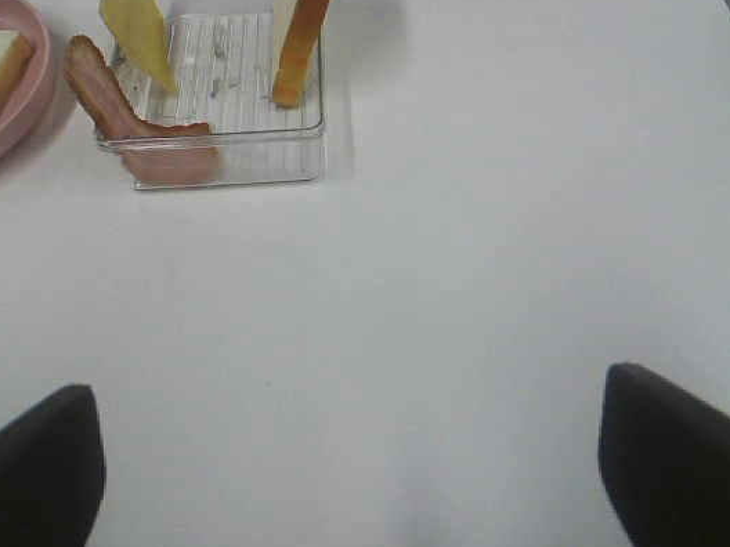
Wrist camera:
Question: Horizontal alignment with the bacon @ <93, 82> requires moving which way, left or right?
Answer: Confirmed: left.

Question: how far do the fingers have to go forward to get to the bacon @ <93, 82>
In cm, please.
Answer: 30.0cm ahead.

